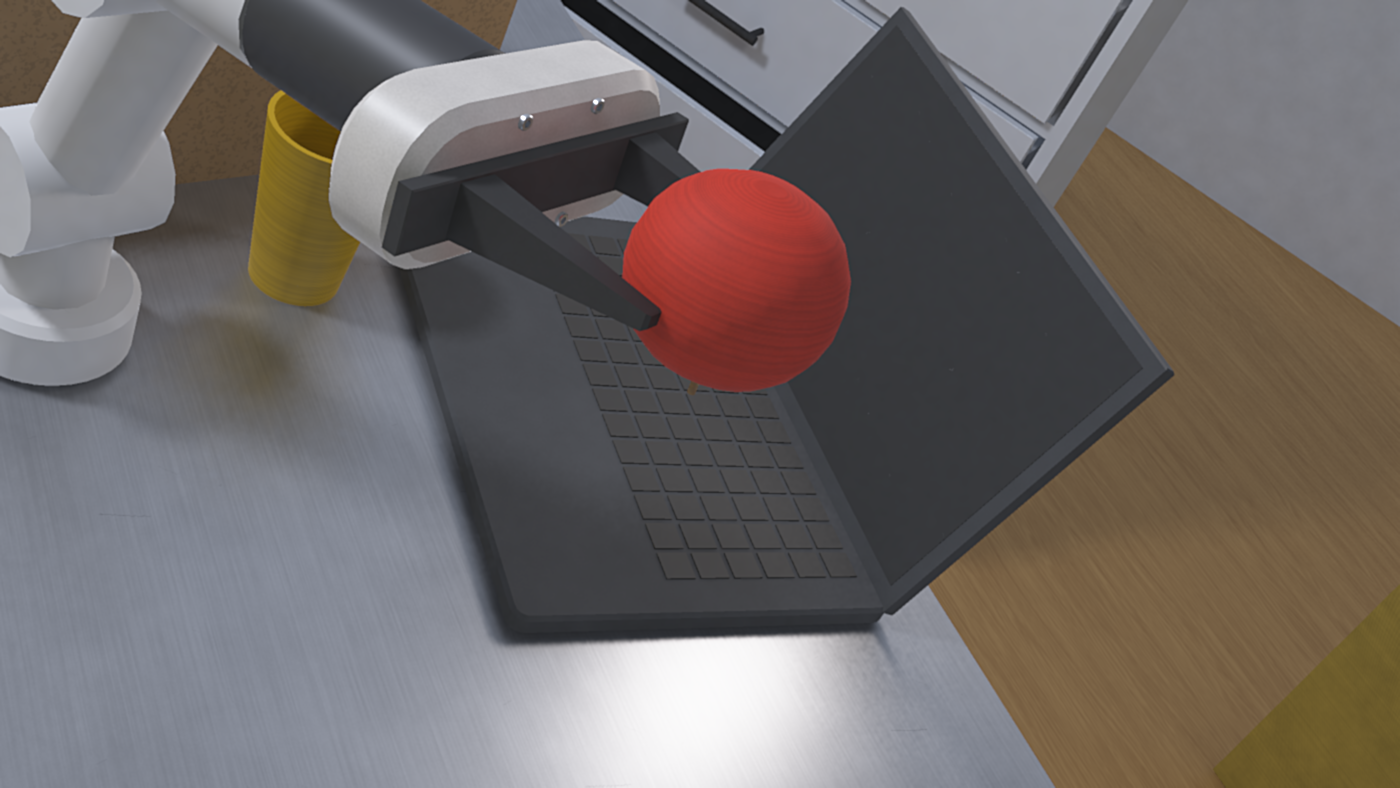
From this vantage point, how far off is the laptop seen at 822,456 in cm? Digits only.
85.8
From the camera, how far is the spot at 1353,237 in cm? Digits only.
323.0
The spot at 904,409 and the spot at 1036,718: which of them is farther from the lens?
spot at 1036,718
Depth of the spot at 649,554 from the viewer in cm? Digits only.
76.1
